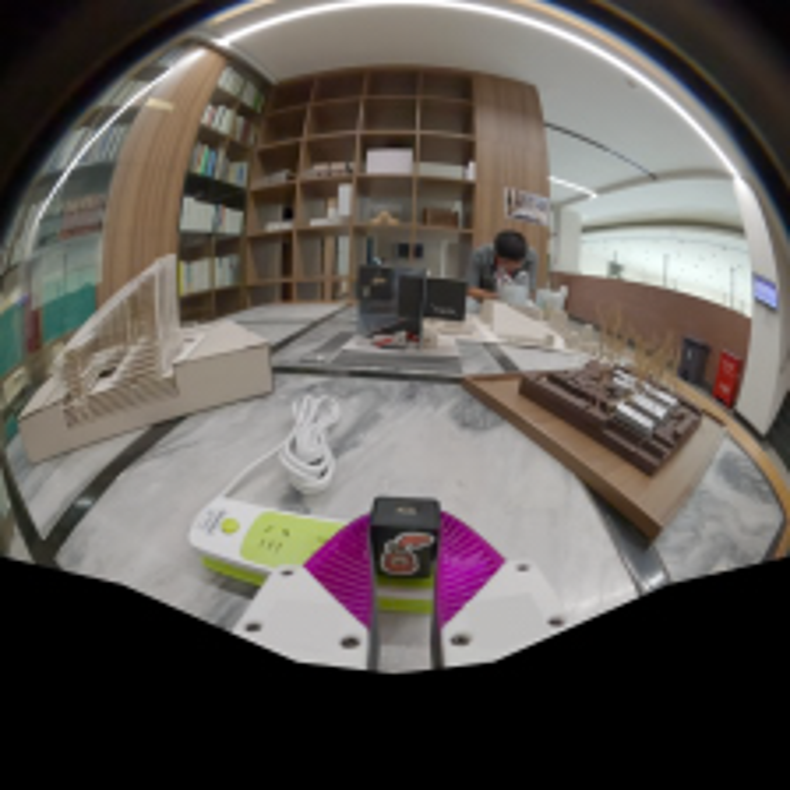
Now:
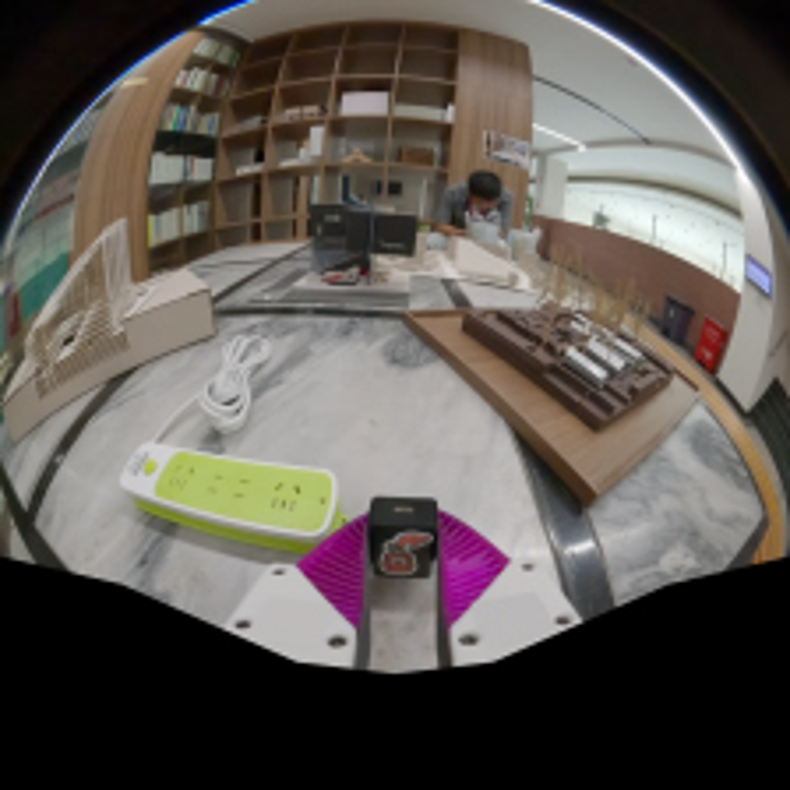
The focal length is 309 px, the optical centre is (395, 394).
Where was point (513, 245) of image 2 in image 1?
[542, 305]
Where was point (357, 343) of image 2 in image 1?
[425, 407]
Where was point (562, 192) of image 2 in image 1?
[577, 244]
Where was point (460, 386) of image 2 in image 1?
[530, 446]
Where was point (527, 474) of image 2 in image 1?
[603, 520]
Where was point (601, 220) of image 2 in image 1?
[615, 269]
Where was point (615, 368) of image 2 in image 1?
[658, 417]
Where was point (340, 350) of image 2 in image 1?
[409, 414]
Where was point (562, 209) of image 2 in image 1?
[578, 262]
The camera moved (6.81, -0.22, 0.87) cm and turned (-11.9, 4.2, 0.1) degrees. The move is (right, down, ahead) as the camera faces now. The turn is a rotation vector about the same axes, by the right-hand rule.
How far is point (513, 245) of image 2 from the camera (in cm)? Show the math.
Same point in image 1: (542, 305)
Lens distortion: too large to triangulate
Depth ≈ 141.3 cm
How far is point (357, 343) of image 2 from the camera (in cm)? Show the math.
Same point in image 1: (425, 407)
Lens distortion: small
With the camera's turn undone = (425, 407) rotated by (11.9, -4.2, -0.1) degrees = (402, 342)
Shift in x = 402 − 357 = 45 px
Pixels from centre = 402 − 395 = 7 px
Depth = (focal length × move right − pixels from centre × move ahead) ÷ shift = (309 × 6.81 − 7 × 0.87) ÷ 45 = (2104.29 − 6.09) ÷ 45 = 2098.2 ÷ 45 = 46.6 cm
